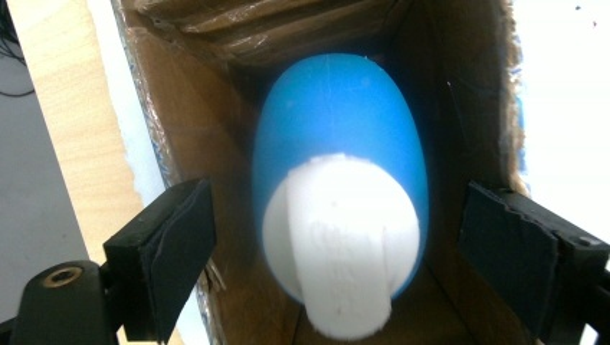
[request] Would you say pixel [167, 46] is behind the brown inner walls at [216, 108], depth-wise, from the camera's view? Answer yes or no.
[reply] no
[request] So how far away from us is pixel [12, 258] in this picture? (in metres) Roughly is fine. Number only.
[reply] 1.06
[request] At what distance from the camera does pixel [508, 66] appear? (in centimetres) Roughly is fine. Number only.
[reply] 8
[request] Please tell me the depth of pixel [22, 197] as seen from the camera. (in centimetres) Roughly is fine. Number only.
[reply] 103
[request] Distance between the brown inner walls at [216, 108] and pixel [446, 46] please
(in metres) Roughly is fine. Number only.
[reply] 0.09
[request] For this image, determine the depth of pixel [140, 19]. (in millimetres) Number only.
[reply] 97
